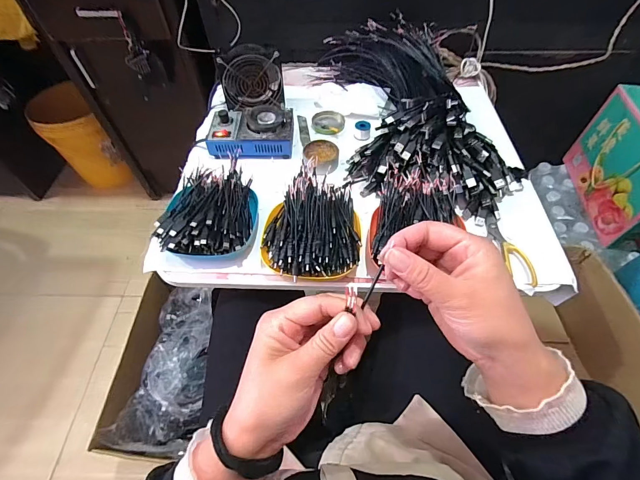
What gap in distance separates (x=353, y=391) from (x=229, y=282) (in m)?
0.260

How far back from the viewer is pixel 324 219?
0.471 m

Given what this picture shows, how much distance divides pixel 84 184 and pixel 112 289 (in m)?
0.517

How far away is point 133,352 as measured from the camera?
2.373 feet

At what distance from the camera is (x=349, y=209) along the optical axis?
50.2 cm

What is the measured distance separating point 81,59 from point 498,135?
0.990m

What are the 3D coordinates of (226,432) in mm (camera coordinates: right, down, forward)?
(-67, 137, 238)

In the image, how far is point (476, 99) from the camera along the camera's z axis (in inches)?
28.84

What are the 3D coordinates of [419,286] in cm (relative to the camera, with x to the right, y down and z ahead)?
(7.1, 3.3, 23.8)

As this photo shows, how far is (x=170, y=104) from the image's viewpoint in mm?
871

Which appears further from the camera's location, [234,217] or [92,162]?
[92,162]

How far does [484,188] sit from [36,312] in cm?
126.7

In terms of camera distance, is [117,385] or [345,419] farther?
[117,385]

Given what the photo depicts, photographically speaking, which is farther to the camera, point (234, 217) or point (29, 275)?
point (29, 275)

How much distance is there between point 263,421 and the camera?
0.737 ft

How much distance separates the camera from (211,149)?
0.594m

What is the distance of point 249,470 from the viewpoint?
0.234 m

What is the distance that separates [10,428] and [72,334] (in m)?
0.240

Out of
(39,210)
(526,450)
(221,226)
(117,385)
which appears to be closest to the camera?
(526,450)

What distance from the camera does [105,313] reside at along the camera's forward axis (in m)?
0.995

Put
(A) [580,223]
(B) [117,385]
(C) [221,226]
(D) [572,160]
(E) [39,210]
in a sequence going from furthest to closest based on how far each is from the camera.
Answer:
(E) [39,210], (D) [572,160], (A) [580,223], (B) [117,385], (C) [221,226]

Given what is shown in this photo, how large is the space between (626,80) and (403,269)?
3.152 feet

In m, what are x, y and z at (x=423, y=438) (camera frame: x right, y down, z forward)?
(0.130, 0.250, 0.422)
